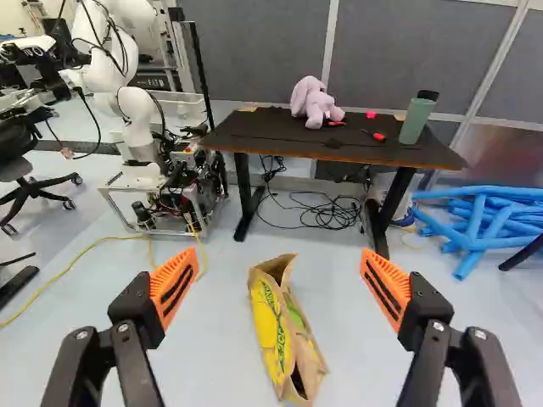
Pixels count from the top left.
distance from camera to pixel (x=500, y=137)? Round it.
48 inches
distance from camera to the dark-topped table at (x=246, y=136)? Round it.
37 inches
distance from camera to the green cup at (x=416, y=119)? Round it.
32 inches
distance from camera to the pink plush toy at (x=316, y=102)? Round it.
39 inches
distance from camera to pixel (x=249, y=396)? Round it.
29 inches
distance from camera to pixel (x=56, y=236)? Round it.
52 inches
